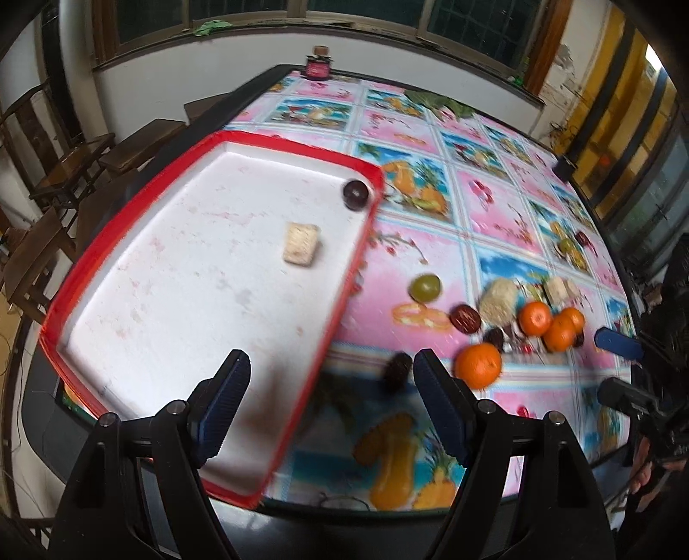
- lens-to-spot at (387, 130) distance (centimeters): 36.6
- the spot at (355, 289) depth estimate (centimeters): 20.7
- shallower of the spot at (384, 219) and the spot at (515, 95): spot at (384, 219)
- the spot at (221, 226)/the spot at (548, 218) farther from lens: spot at (548, 218)
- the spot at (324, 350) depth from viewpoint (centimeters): 14.7
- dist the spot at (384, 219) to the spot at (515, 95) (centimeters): 147.9
